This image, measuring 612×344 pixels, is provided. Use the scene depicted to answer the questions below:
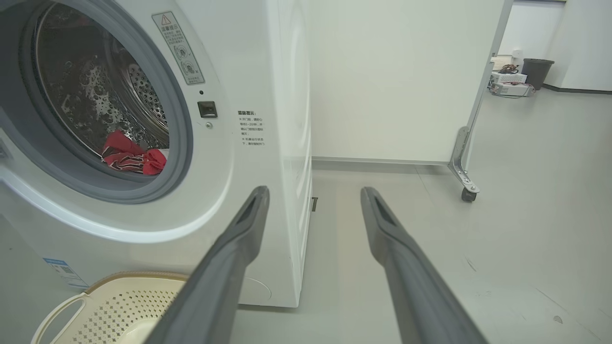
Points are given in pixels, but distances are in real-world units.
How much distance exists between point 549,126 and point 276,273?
191.2 centimetres

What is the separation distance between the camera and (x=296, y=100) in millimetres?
385

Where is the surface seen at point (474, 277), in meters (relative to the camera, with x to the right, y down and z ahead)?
(0.425, 0.267, 0.575)

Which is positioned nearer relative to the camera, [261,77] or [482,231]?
[261,77]

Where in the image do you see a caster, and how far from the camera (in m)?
(468,194), 0.817 m

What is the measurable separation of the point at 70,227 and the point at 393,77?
91.9cm

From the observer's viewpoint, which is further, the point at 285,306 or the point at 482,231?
the point at 482,231

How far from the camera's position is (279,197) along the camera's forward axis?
13.28 inches

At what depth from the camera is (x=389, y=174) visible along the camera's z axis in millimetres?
996

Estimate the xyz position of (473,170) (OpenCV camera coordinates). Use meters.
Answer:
(0.728, 0.000, 1.004)

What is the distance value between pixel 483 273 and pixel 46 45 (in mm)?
1047

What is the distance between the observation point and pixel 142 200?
383mm

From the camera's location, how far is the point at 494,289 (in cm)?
54.5

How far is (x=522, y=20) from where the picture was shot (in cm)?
212.7

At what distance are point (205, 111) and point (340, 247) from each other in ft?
1.73

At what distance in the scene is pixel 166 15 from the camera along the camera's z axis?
0.789 feet

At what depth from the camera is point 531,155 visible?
1092mm

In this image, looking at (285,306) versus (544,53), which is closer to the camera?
(285,306)

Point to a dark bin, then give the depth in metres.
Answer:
(536,71), 2.133 metres

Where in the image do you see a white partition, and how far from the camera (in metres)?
(397,81), 0.790 metres
